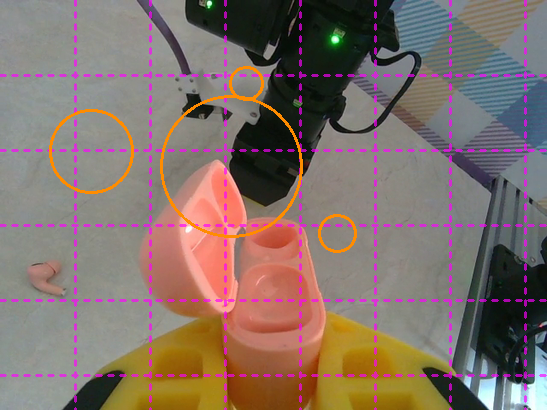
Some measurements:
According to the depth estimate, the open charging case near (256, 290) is 3 in from the camera.
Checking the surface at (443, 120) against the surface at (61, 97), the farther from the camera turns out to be the surface at (443, 120).
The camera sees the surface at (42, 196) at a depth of 12 in.
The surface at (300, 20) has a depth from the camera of 9 in.
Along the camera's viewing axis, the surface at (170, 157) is 15 in out.
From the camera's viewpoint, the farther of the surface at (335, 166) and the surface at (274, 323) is the surface at (335, 166).
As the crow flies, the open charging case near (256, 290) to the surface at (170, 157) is 13 in.
